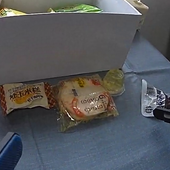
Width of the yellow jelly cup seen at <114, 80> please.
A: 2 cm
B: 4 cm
B

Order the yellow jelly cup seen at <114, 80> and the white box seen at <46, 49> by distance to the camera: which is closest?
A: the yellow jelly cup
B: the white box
B

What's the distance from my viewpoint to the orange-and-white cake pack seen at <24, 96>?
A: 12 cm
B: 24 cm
B

